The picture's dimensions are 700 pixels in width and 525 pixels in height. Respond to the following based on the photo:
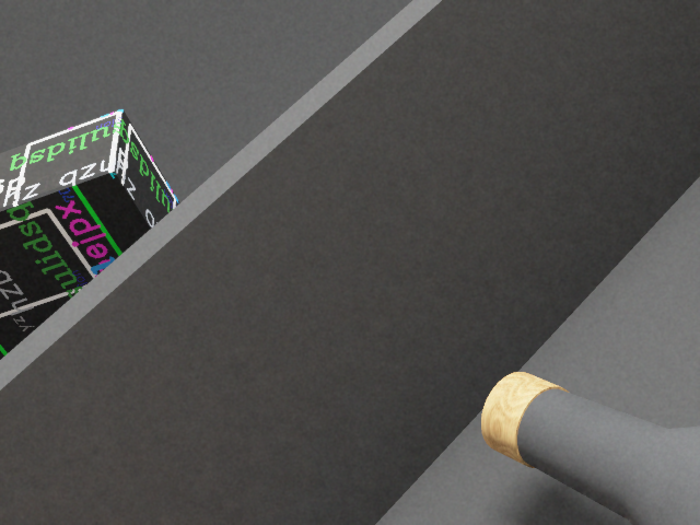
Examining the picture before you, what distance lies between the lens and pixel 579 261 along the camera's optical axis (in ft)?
1.68

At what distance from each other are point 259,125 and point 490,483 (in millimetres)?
321

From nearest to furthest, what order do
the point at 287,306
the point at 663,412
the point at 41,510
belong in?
1. the point at 41,510
2. the point at 287,306
3. the point at 663,412

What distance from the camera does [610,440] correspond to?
38.5 cm

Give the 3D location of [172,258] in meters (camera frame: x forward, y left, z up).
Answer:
(0.374, 0.055, 0.001)

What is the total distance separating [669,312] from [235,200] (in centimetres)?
21.0

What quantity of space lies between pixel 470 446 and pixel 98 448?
0.17m

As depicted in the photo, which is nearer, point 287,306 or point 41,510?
point 41,510

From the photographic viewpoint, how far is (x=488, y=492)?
47.0 cm

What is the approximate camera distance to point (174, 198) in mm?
460

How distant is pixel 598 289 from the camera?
0.53m

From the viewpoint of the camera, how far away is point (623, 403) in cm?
47.7

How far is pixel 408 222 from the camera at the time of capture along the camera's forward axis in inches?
17.22

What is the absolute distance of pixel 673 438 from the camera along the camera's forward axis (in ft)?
1.21

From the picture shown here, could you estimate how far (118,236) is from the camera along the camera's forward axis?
0.43m

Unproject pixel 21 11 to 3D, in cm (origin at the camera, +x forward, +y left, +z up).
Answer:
(97.3, 26.3, 20.1)

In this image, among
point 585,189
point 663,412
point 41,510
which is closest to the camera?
point 41,510

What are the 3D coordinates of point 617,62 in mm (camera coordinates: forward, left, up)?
(487, -107, 80)

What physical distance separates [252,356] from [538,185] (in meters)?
0.14

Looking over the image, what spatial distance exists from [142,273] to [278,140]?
62 mm

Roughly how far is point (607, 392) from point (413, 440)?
0.08 meters
